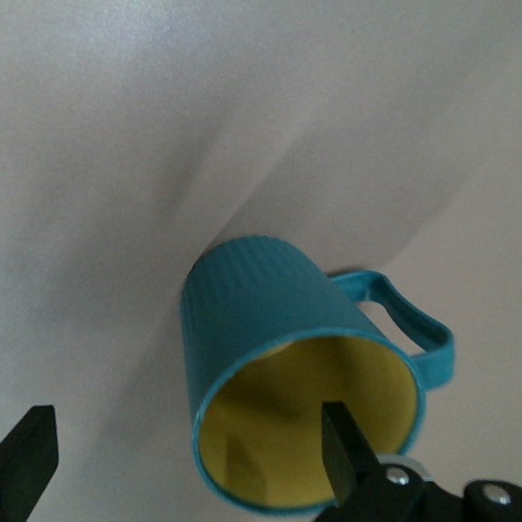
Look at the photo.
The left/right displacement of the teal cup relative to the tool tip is 1.2 inches to the right.
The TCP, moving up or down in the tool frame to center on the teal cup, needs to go 1.1 inches up.
